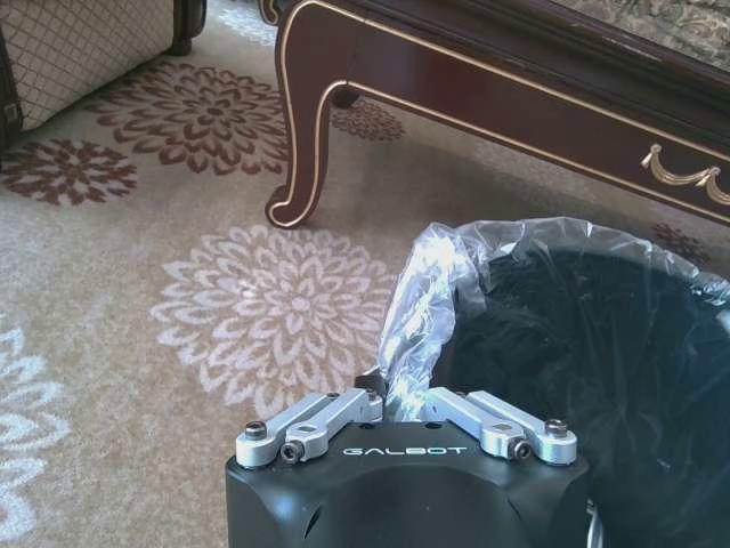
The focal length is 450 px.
point (152, 252) camera distance: 74 cm.
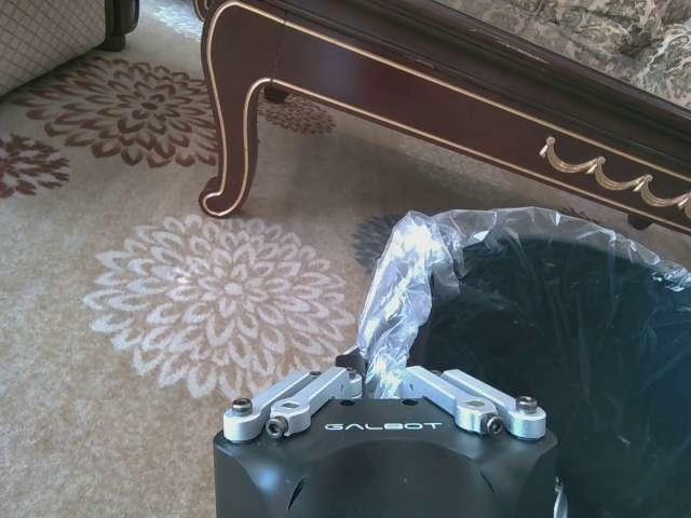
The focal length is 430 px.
point (308, 19) camera distance: 64 cm.
